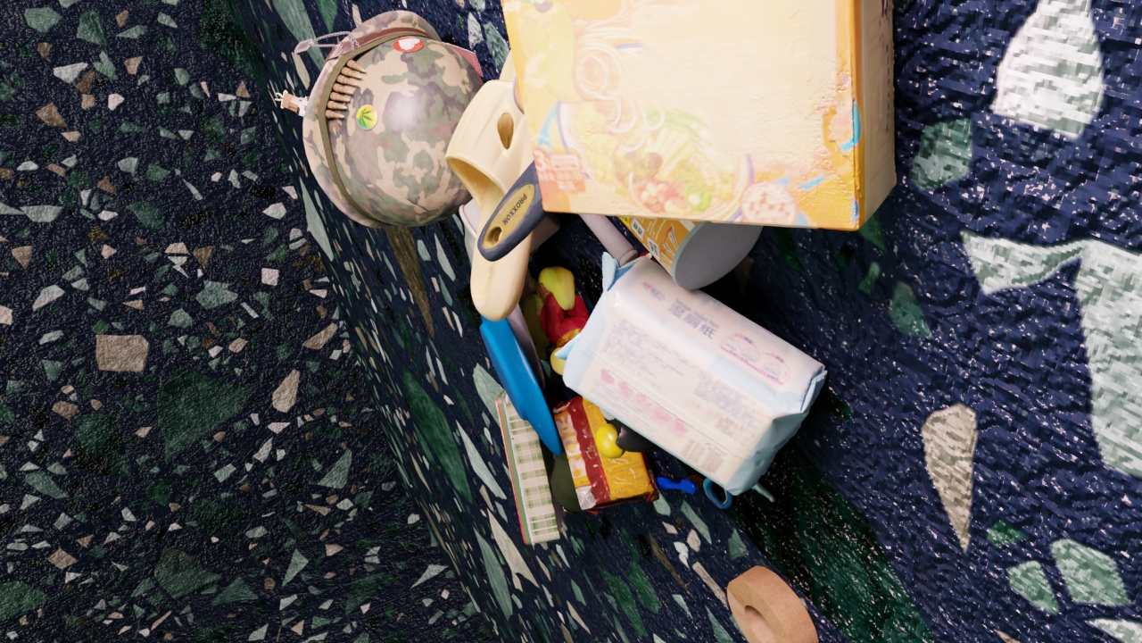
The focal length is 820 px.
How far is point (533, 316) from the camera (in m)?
0.951
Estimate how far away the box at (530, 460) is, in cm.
110.4
